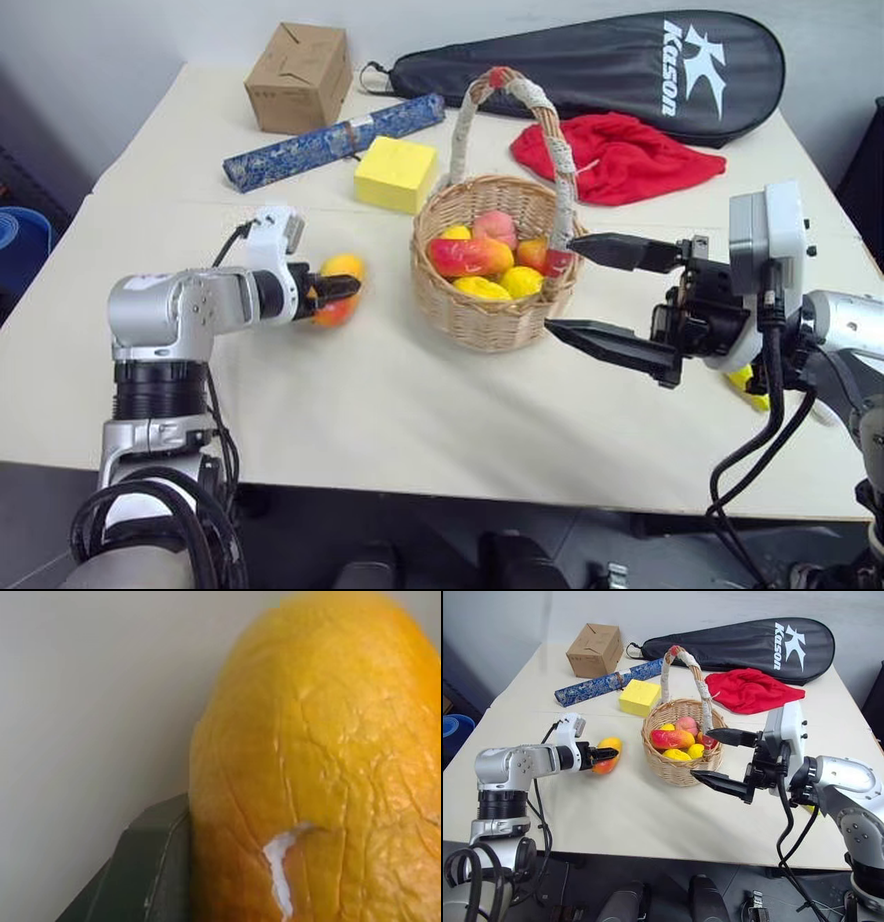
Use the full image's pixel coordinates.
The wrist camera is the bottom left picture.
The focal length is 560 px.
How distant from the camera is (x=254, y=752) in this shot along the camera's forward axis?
7.3 cm

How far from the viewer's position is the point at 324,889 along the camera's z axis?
0.07 meters

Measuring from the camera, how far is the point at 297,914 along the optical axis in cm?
6.5

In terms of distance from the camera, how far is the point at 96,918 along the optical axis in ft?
0.21

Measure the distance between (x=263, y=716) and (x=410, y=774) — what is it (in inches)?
0.81

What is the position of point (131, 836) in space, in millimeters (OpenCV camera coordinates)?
(-11, 10, 74)

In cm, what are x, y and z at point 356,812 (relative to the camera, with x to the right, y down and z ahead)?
(1.7, 0.7, 6.7)

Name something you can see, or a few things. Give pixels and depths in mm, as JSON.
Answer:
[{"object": "mango", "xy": [344, 895], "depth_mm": 64}]

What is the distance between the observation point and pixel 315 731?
7.1 centimetres

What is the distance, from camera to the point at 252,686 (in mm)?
77

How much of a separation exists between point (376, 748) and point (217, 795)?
2.2cm

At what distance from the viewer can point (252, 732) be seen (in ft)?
0.24

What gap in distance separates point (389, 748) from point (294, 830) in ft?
0.05

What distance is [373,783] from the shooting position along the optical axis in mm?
68
